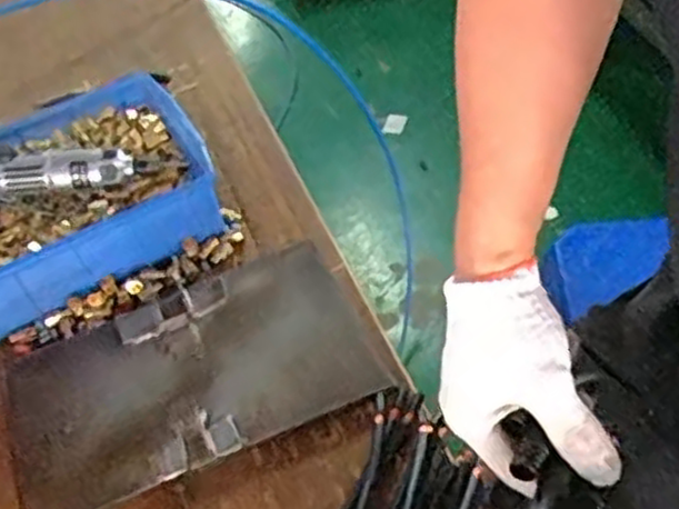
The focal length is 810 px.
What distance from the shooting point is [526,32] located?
449 mm

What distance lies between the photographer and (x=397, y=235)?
1757mm

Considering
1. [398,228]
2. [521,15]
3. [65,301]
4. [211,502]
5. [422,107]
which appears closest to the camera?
[521,15]

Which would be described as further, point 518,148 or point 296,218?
point 296,218

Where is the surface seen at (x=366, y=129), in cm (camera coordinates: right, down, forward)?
(6.6, -30.7, 197.9)

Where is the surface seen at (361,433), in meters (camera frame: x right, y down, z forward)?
(0.018, 0.141, 0.635)

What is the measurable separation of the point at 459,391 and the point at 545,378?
0.053 meters

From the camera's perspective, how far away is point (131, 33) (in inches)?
40.82

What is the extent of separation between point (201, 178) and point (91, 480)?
0.288 meters

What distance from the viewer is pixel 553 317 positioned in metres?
0.466

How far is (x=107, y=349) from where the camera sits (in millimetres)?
694

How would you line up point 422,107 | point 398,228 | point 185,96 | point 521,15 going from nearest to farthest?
point 521,15 < point 185,96 < point 398,228 < point 422,107

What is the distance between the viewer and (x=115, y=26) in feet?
3.404

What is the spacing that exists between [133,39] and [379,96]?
1.067m

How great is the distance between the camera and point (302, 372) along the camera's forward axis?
2.204ft

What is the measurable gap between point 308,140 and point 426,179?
32.9 cm

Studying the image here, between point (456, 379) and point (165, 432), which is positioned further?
point (165, 432)

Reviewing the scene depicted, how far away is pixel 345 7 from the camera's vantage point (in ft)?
7.350

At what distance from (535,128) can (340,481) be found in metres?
0.309

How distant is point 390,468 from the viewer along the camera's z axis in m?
0.606

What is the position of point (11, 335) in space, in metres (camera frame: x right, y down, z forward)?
(-0.298, 0.073, 0.735)

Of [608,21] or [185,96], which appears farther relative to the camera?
[185,96]

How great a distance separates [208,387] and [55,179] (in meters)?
0.260
